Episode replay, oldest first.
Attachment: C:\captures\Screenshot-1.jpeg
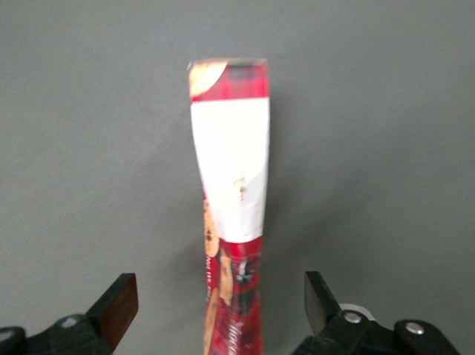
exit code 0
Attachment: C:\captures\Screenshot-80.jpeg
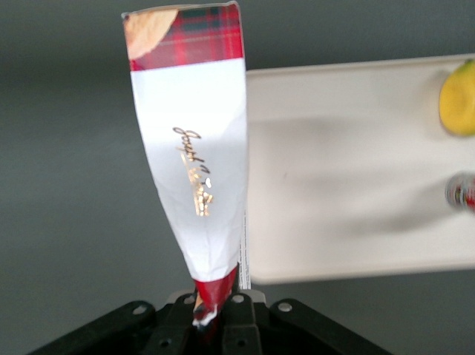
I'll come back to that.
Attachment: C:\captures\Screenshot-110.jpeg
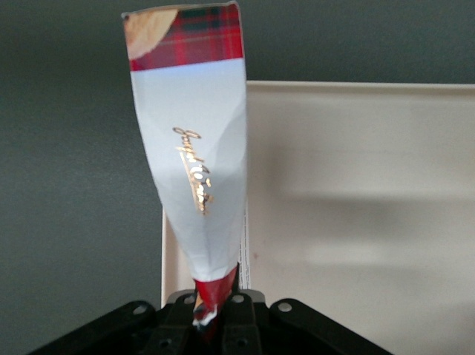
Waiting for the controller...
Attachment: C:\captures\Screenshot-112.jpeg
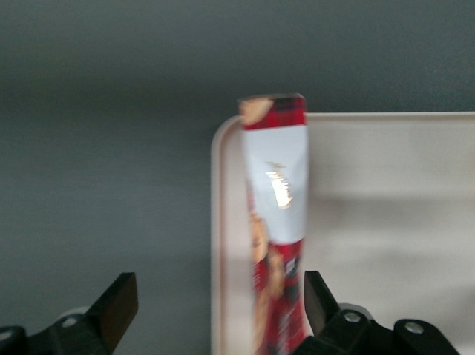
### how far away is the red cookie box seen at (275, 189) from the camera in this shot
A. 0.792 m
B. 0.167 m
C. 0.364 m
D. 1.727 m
B

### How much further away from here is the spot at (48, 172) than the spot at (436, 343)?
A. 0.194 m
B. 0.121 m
A

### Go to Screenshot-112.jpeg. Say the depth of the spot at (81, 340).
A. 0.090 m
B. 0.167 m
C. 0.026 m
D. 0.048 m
A

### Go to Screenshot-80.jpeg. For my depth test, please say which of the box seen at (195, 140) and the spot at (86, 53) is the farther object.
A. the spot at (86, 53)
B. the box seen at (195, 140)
A

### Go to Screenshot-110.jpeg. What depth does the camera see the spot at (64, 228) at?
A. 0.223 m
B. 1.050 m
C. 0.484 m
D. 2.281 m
A

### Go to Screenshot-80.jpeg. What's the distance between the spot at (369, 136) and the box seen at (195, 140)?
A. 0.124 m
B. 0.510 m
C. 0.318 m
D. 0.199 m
C

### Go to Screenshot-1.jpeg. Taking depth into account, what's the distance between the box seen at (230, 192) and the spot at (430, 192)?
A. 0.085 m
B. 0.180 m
B

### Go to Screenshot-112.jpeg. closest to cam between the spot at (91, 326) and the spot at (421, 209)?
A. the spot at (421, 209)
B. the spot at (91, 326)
B

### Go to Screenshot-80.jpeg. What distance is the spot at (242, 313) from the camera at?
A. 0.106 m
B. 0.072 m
A

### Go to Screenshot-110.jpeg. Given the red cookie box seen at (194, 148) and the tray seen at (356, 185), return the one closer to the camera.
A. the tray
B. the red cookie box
B

